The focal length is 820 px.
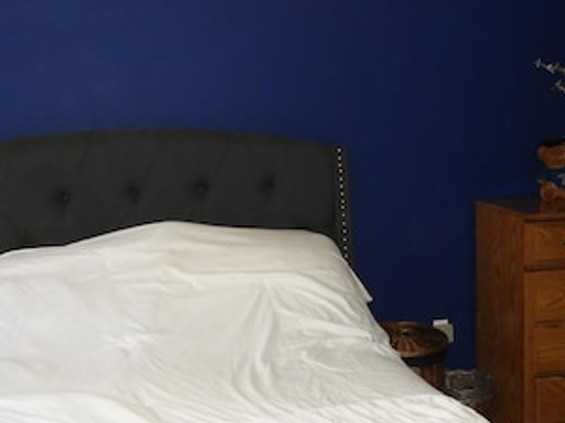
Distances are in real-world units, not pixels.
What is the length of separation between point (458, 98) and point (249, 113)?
0.91 m

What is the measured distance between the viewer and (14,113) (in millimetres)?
2936

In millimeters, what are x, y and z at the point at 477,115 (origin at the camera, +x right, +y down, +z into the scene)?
(818, -409, 3497)

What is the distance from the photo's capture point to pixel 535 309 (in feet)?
10.6

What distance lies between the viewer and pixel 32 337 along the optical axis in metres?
2.41

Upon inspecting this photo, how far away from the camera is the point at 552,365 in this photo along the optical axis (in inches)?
129

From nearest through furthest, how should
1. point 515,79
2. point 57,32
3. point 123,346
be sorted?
point 123,346 < point 57,32 < point 515,79

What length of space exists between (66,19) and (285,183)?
3.36 feet

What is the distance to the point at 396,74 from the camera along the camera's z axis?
3.36 meters

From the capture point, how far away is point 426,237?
3490mm

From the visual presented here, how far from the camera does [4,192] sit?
283 centimetres

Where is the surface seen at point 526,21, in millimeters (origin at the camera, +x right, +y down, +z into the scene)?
(1038, -815, 3516)

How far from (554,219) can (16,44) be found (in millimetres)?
2114

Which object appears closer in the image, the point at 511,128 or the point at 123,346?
the point at 123,346

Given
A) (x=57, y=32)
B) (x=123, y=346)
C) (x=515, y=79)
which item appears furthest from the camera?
(x=515, y=79)

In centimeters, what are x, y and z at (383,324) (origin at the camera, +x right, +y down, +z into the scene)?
(40, 44, 337)

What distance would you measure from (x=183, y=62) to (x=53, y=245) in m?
0.84

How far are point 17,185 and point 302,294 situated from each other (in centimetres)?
107

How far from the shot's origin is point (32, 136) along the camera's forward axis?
294 centimetres

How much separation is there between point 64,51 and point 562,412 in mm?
2342

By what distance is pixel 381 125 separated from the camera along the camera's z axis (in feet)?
11.1

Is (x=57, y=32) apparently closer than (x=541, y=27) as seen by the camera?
Yes
